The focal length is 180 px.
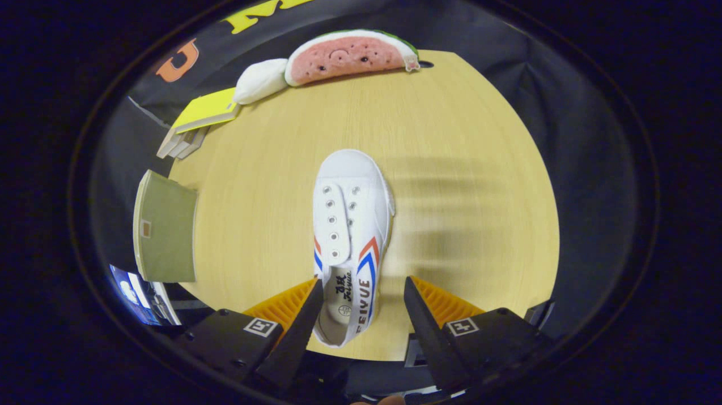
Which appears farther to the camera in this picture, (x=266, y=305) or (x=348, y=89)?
(x=348, y=89)

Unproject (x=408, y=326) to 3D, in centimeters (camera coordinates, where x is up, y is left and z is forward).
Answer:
(-16.3, -5.4, 15.6)

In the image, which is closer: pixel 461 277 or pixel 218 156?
pixel 461 277

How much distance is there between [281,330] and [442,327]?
8.6cm

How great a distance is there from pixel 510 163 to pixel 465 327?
237mm

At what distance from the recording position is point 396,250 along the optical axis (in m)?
0.187

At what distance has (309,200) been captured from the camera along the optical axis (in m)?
0.230

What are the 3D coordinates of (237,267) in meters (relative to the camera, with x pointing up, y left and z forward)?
(-0.119, 0.200, 0.226)

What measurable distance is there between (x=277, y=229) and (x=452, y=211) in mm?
217

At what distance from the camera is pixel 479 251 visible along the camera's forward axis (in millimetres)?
162

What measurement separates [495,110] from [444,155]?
17.5 centimetres

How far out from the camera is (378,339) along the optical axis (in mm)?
157

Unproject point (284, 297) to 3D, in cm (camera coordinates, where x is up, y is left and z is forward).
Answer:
(-7.8, 5.6, 10.7)

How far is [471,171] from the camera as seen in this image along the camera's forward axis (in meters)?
0.191

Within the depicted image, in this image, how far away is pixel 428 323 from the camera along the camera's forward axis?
0.248 feet

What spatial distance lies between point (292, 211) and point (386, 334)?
216mm

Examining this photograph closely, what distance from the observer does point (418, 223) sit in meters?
0.190

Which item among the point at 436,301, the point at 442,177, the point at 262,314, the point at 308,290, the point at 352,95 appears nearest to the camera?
the point at 262,314

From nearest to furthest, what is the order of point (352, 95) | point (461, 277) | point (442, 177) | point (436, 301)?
point (436, 301), point (461, 277), point (442, 177), point (352, 95)

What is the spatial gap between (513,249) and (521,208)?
6.1cm

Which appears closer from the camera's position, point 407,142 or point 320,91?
point 407,142

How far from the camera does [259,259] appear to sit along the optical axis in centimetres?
22.1

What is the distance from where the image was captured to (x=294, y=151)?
26.1 centimetres
